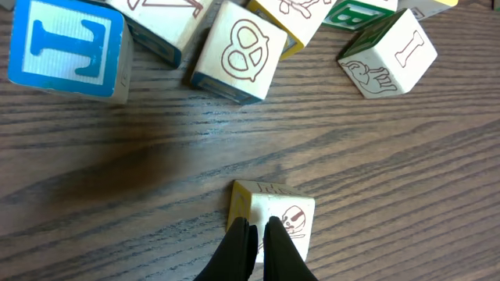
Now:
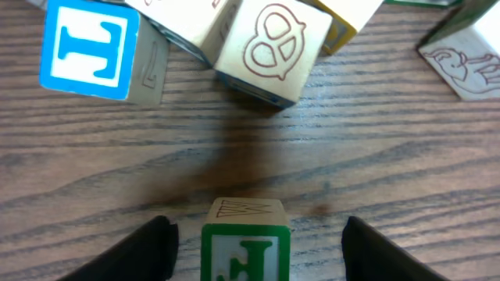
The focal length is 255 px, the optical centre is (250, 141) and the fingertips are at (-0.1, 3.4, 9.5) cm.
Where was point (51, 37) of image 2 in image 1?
[21, 30]
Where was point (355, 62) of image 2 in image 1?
[295, 68]
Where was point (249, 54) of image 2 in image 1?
[226, 59]
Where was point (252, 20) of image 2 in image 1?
[228, 31]
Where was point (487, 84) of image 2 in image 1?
[381, 87]
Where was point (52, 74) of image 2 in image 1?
[24, 70]
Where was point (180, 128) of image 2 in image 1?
[148, 124]
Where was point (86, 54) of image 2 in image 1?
[65, 51]
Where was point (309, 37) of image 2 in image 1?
[272, 48]
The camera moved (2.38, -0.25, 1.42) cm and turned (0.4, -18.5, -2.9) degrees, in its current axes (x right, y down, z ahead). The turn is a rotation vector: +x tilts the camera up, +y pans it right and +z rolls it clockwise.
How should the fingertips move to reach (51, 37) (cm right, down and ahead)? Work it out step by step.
Same point in image 1: (21, 30)
Lens distortion: small
Without the rotation = (21, 30) rotated by (-0.4, 18.5, 2.9) degrees = (144, 45)
Shift in x = 144 − 51 = 93 px
Pixels from centre = 144 − 250 = -106 px
Depth = (focal length × move right − pixels from centre × move ahead) / shift = (255 × 2.38 − (-106) × 1.42) / 93 = (606.9 − (-150.52)) / 93 = 757.42 / 93 = 8.1 cm
Right of the camera ≈ -6.5 cm
Down from the camera ≈ -3.4 cm
Offset = (right, down, depth) − fingertips = (-6.5, -3.4, 8.1) − (-0.1, 3.4, 9.5) = (-6.4, -6.8, -1.4) cm
Between the fingers? no
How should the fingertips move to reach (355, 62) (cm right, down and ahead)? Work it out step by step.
Same point in image 1: (295, 68)
Lens distortion: small
Without the rotation = (295, 68) rotated by (-0.4, 18.5, 2.9) degrees = (393, 66)
Shift in x = 393 − 355 = 38 px
Pixels from centre = 393 − 250 = 143 px
Depth = (focal length × move right − pixels from centre × move ahead) / shift = (255 × 2.38 − 143 × 1.42) / 38 = (606.9 − 203.06) / 38 = 403.84 / 38 = 10.6 cm
Right of the camera = (x − centre x) × depth / focal length = (355 − 250) × 10.6 / 255 = 4.4 cm
Down from the camera = (y − centre y) × depth / focal length = (62 − 141) × 10.6 / 255 = -3.3 cm
Offset = (right, down, depth) − fingertips = (4.4, -3.3, 10.6) − (-0.1, 3.4, 9.5) = (4.5, -6.7, 1.1) cm
Between the fingers? no
